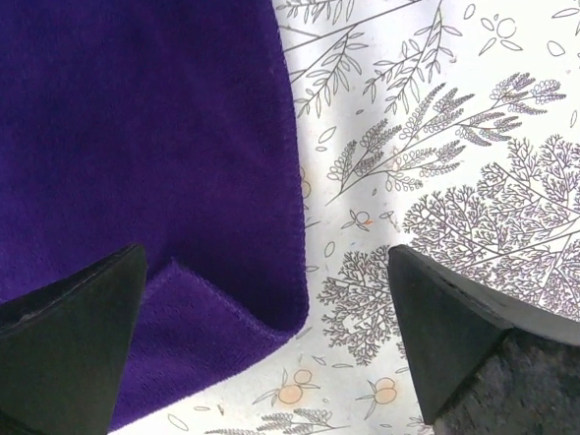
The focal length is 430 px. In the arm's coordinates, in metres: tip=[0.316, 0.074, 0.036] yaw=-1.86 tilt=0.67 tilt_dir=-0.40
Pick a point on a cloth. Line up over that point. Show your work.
Cloth: at (578, 29)
Spot straight below the gripper: (259, 229)
Error right in the image ≈ 0.135 m
Error up in the image ≈ 0.084 m
Image right, in the arm's axes = (cos(yaw), sin(yaw)) = (cos(-1.86), sin(-1.86)) = (-0.285, -0.958)
Image up, in the arm's axes = (-sin(yaw), cos(yaw)) = (0.958, -0.285)
Move = error right × image right + error up × image up = 0.135 × (-0.285, -0.958) + 0.084 × (0.958, -0.285) = (0.042, -0.153) m
Goal = tip + move = (0.316, 0.074) + (0.042, -0.153) = (0.358, -0.079) m
Length of the move = √(0.042² + (-0.153)²) = 0.159 m
Lined up already (within 0.02 m)? 0.159 ≥ 0.02, so no
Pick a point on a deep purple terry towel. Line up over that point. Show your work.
Deep purple terry towel: at (72, 129)
Spot straight below the gripper: (259, 229)
Error right in the image ≈ -0.072 m
Error up in the image ≈ 0.042 m
Image right, in the arm's axes = (cos(yaw), sin(yaw)) = (cos(-1.86), sin(-1.86)) = (-0.285, -0.958)
Image up, in the arm's axes = (-sin(yaw), cos(yaw)) = (0.958, -0.285)
Move = error right × image right + error up × image up = -0.072 × (-0.285, -0.958) + 0.042 × (0.958, -0.285) = (0.061, 0.057) m
Goal = tip + move = (0.316, 0.074) + (0.061, 0.057) = (0.377, 0.131) m
Length of the move = √(0.061² + 0.057²) = 0.083 m
Lined up already (within 0.02 m)? 0.083 ≥ 0.02, so no
